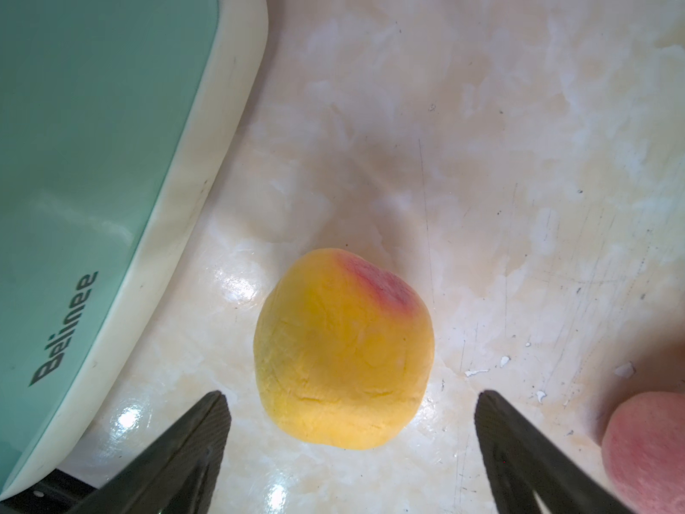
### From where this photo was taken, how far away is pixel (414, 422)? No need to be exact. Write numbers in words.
Nineteen centimetres.

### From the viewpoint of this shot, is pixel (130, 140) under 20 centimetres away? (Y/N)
Y.

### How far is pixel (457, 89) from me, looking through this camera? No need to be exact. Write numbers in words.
Fourteen centimetres.

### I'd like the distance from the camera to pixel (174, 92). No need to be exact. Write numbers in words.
Ten centimetres.

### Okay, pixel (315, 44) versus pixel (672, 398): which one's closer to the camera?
Pixel (315, 44).

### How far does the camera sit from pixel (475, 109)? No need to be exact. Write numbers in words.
Fourteen centimetres.

